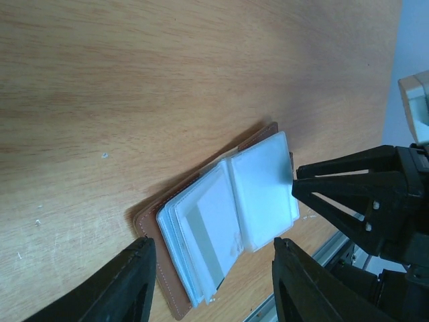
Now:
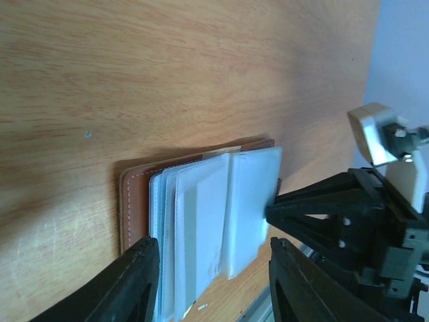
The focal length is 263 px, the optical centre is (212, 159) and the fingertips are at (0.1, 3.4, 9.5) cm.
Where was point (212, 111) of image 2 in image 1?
[211, 129]
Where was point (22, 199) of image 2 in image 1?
[58, 205]
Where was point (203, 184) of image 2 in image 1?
[203, 199]
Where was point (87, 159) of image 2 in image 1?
[104, 174]
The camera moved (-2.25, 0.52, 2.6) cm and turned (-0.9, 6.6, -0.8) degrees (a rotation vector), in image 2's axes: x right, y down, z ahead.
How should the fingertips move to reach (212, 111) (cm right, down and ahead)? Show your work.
Match in image 1: (211, 129)
Lens distortion: small
Corrected for the turn = (211, 129) rotated by (0.9, -6.6, 0.8) degrees = (181, 124)
Shift in x = 181 - 212 = -31 px
Pixels from centre = 181 - 212 = -31 px
Depth = (focal length * move right - pixels from centre * move ahead) / shift = (263 * (-2.25) - (-31) * 2.6) / (-31) = (-591.75 - (-80.6)) / (-31) = -511.15 / (-31) = 16.5 cm
Right of the camera = (x - centre x) * depth / focal length = (212 - 212) * 16.5 / 263 = 0.0 cm
Down from the camera = (y - centre y) * depth / focal length = (111 - 159) * 16.5 / 263 = -3.0 cm
From the fingertips = (right, down, depth) - fingertips = (0.0, -3.0, 16.5) - (0.1, 3.4, 9.5) = (-0.1, -6.4, 7.0) cm
Between the fingers? no
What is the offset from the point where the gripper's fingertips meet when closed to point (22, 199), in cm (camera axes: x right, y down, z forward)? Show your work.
Match in image 1: (58, 205)
Lens distortion: small
Corrected for the turn = (58, 205) rotated by (0.9, -6.6, 0.8) degrees = (14, 202)
Shift in x = 14 - 22 = -8 px, too small to triangulate
Estimated depth ≈ 9.3 cm
Right of the camera = (x - centre x) * depth / focal length = (22 - 212) * 9.3 / 263 = -6.7 cm
Down from the camera = (y - centre y) * depth / focal length = (199 - 159) * 9.3 / 263 = 1.4 cm
From the fingertips = (right, down, depth) - fingertips = (-6.7, 1.4, 9.3) - (0.1, 3.4, 9.5) = (-6.8, -2.0, -0.2) cm
Between the fingers? no
